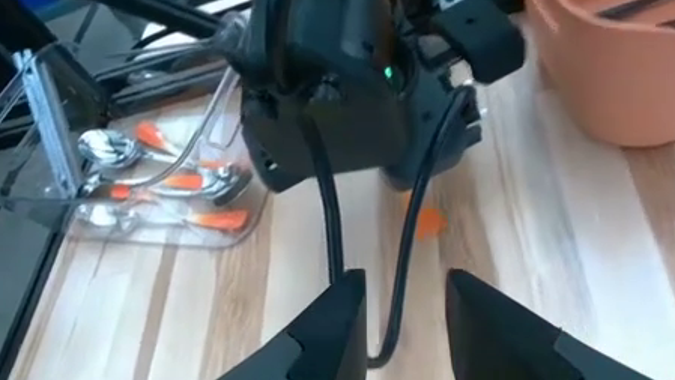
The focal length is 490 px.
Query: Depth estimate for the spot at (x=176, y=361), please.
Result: The depth is 35.8 cm.
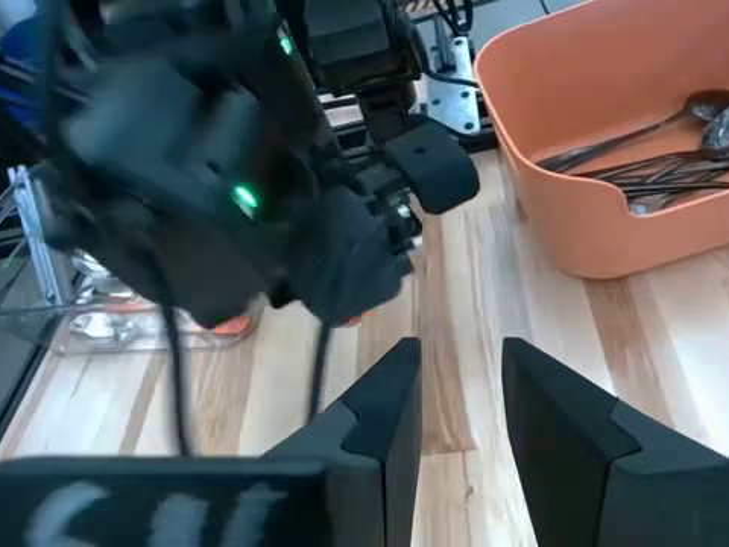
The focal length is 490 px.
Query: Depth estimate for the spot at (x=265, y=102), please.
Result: The depth is 20.5 cm.
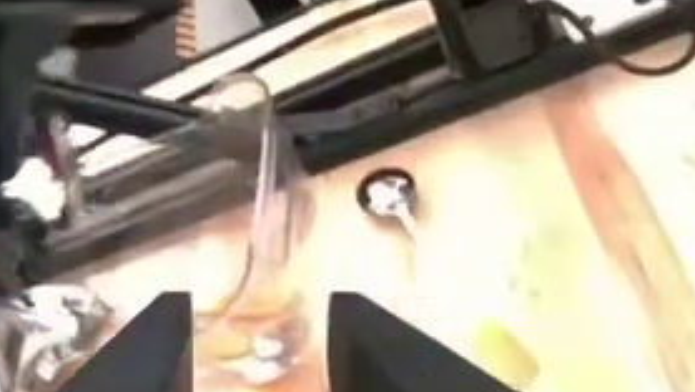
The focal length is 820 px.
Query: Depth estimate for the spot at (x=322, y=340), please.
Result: The depth is 43.4 cm.
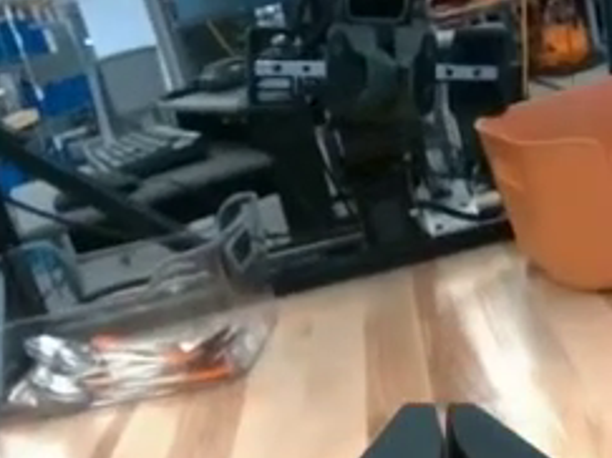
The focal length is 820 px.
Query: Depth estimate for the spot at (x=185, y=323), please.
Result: The depth is 69.0 cm.
